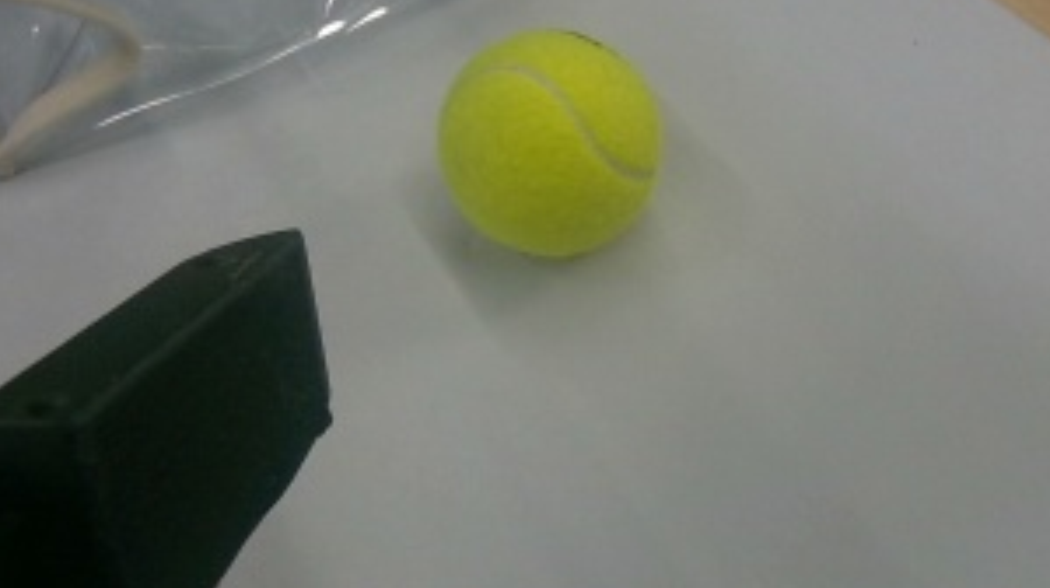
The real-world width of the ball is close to 6.2 cm.
